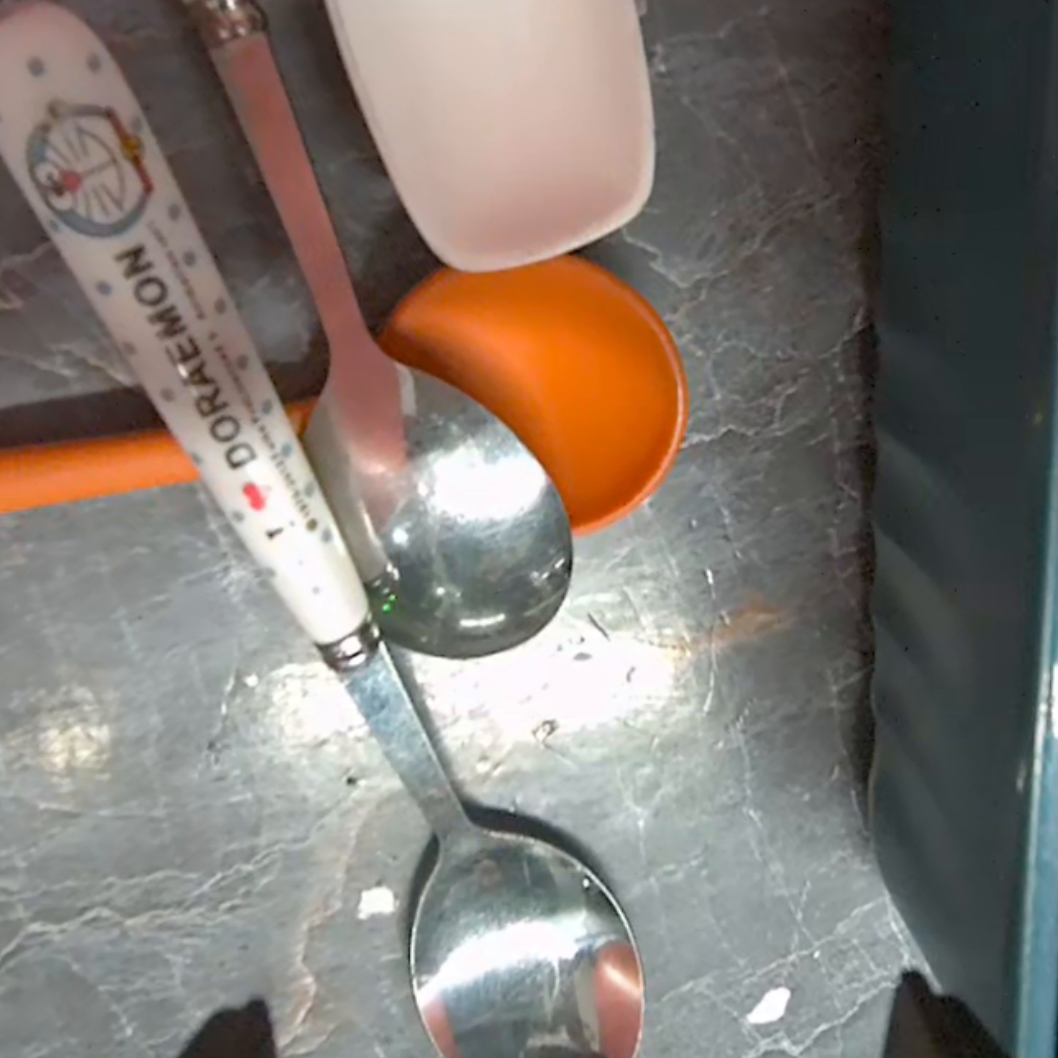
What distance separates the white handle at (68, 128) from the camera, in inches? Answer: It's about 4.8 in away.
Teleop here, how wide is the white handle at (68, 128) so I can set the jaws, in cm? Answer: 1.4 cm
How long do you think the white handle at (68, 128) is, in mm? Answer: About 81 mm, I think.
